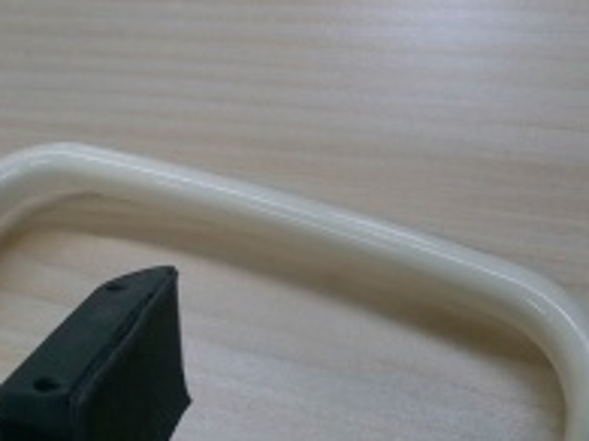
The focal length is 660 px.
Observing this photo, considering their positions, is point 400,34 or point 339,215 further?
point 400,34

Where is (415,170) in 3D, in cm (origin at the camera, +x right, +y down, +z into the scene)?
(3.1, -1.3, 16.9)

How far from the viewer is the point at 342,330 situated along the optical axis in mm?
148

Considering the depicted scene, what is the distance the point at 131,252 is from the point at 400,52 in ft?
0.312

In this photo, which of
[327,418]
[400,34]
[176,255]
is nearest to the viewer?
[327,418]

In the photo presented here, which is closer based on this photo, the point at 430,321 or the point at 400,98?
the point at 430,321

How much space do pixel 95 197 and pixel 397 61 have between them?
0.093 meters

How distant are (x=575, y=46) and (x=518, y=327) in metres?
0.090

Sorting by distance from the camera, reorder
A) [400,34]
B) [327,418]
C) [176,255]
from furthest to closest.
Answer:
[400,34]
[176,255]
[327,418]

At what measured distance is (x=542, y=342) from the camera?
0.133 meters

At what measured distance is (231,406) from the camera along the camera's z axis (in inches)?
5.64

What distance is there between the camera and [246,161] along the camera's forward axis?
181mm

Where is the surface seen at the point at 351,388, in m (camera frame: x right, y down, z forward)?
(0.013, 0.037, 0.140)

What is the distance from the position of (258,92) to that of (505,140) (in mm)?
72

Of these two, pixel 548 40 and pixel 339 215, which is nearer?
pixel 339 215

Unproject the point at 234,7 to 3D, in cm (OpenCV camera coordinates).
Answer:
(-1.9, -6.8, 21.8)

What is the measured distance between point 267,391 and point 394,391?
28 mm

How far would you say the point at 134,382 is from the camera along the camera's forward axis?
0.079 metres

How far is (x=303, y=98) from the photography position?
19.0cm

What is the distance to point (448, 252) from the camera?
14.4cm

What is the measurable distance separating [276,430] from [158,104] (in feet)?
0.349

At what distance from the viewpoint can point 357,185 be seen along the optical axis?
17.0 centimetres

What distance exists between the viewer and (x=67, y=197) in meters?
0.186
